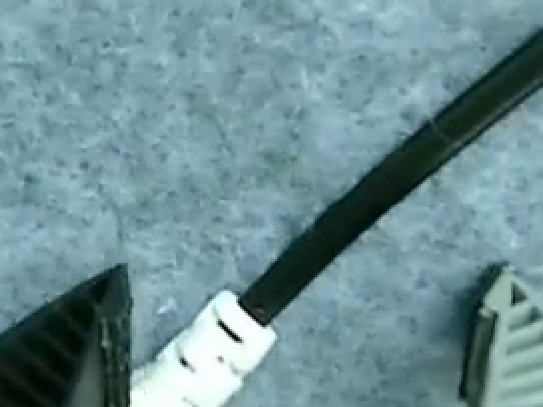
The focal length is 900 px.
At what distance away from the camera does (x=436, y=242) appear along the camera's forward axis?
0.120m

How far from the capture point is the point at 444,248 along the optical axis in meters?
0.120

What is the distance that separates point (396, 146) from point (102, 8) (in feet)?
0.133

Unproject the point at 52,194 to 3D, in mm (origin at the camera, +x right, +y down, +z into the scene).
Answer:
(-29, -1, 116)

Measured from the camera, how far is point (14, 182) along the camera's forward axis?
11.5cm

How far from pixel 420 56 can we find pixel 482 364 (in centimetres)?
3.8

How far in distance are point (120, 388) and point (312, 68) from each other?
0.158 ft

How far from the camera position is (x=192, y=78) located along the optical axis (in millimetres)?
112

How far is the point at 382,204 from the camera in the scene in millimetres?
116

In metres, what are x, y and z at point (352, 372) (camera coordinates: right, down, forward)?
(0.011, 0.023, 0.126)

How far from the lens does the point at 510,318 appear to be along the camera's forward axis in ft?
0.371

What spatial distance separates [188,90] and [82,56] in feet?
0.046

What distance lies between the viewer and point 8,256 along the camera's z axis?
11.9 centimetres

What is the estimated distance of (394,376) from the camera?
0.126m

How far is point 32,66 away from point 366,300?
53mm

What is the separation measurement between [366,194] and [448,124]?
0.043 feet

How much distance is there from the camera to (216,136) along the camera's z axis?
4.49 inches

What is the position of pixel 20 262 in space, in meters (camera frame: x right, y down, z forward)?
(-0.034, 0.008, 0.119)
